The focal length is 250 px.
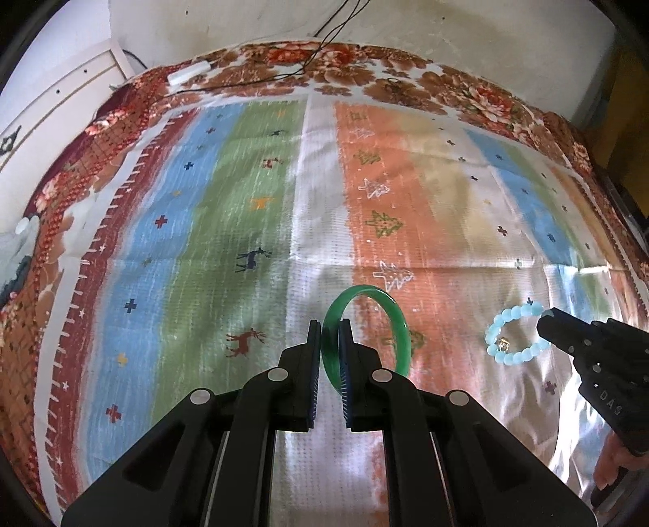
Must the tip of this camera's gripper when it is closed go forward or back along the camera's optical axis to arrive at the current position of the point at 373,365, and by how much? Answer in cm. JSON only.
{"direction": "back", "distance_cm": 4.2}

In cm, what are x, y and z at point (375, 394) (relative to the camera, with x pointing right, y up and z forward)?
(1.5, -4.1, 7.3)

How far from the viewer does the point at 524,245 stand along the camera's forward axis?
0.287 m

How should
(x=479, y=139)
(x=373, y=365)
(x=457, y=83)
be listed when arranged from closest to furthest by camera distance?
(x=373, y=365) < (x=479, y=139) < (x=457, y=83)

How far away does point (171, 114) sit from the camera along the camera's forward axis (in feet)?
1.338

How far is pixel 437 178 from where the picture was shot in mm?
341

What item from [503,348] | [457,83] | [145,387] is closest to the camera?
[145,387]

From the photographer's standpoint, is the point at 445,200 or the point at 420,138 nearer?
the point at 445,200

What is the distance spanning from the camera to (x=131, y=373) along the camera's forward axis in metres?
0.163

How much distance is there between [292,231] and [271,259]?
4.1 cm

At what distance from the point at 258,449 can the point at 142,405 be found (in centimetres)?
19.5

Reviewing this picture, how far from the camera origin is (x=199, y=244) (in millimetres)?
244

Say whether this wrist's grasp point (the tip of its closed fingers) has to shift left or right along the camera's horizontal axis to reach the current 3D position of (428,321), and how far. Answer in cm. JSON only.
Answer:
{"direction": "right", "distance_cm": 9.7}

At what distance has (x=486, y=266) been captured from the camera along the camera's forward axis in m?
0.263

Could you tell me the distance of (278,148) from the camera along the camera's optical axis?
342 mm

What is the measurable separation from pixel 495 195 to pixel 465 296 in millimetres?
227

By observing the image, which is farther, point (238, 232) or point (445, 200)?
point (445, 200)

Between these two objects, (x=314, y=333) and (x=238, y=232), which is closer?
(x=314, y=333)

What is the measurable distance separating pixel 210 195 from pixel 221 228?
0.064 m

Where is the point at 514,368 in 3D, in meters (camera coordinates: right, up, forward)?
(0.203, -0.110, 0.200)

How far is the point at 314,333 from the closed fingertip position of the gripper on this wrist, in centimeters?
2.2

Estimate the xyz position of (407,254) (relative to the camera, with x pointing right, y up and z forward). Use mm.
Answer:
(86, 15, 264)

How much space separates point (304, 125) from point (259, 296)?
31.9cm

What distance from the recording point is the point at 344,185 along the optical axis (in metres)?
0.310

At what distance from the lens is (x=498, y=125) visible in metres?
0.551

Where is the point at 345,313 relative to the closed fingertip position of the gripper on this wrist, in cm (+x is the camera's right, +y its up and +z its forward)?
(1.5, -0.7, 9.1)

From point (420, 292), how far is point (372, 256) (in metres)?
0.063
